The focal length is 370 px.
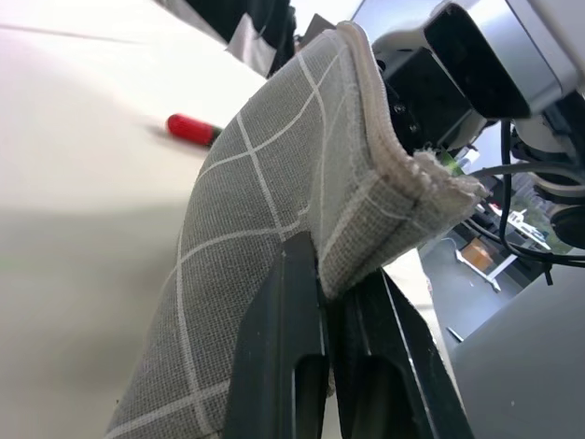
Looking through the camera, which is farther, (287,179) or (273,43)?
(273,43)

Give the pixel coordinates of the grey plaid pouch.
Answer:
(273, 230)

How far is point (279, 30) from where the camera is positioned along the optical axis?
0.935 m

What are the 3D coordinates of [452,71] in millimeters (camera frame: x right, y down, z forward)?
(70, -65, 159)

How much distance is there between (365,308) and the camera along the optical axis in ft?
0.205

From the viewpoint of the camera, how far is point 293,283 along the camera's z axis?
0.064 metres

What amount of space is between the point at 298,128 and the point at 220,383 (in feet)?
0.273

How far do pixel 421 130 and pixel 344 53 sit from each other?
3.35 inches

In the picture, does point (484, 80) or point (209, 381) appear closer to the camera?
point (209, 381)

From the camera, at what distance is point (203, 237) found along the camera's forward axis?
115 millimetres

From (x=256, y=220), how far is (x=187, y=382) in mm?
49

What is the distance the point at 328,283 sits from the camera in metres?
0.067

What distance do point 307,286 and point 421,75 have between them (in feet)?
0.463

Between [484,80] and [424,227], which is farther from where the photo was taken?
[484,80]

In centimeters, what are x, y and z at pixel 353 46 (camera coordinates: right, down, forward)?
(1.7, -5.1, 10.7)

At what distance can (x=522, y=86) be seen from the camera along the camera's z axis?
140 millimetres

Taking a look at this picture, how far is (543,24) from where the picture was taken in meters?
0.131

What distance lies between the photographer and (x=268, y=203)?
11.5cm

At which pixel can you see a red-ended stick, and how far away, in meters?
(191, 128), 0.285 meters
